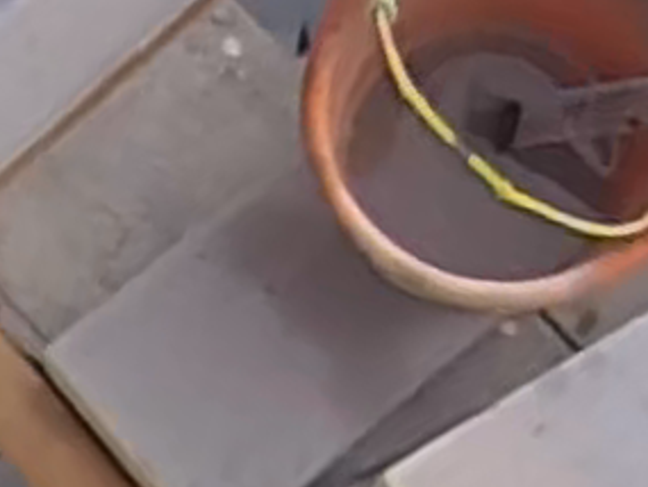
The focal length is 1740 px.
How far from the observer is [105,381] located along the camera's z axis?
4.369 ft

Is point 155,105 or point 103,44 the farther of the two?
point 155,105

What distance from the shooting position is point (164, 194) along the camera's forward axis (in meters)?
1.47

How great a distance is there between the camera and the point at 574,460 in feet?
3.88

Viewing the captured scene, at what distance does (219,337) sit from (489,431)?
0.26 m

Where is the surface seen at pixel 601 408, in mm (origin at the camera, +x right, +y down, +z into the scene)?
(188, 113, 1198)

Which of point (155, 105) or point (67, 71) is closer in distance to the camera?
point (67, 71)

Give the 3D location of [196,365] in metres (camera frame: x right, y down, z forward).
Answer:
(-0.099, 0.094, 1.339)

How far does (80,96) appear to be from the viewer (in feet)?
4.12

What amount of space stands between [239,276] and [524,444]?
0.28 meters

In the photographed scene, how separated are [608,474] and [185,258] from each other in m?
0.36

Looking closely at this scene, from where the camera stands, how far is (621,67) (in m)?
1.31

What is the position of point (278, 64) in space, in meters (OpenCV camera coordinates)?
(-0.042, -0.160, 1.567)

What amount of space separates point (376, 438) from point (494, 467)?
0.727ft

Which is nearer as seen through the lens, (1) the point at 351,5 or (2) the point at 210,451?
(1) the point at 351,5

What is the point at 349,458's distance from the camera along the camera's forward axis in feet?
4.49

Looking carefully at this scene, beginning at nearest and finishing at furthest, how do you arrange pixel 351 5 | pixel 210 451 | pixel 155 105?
pixel 351 5
pixel 210 451
pixel 155 105

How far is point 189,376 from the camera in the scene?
1.34 metres

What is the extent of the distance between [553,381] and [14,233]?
50.5 centimetres

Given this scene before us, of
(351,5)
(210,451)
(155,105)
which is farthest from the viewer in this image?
(155,105)

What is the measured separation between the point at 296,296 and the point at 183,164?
175 millimetres

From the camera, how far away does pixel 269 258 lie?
4.375 feet

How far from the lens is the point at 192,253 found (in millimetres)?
1336
